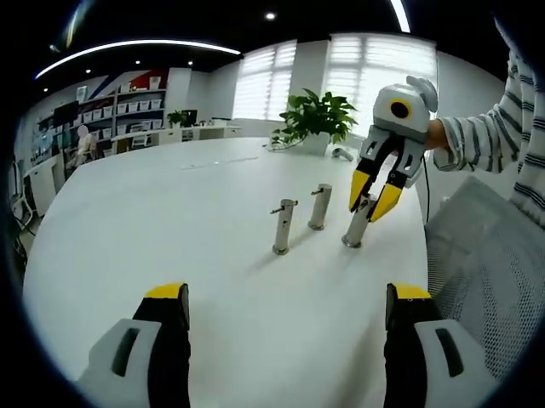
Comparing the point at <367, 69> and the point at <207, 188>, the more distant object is the point at <367, 69>.
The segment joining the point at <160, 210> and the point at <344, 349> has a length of 30cm.
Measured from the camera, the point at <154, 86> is 302cm away.
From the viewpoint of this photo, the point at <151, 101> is 318cm away.
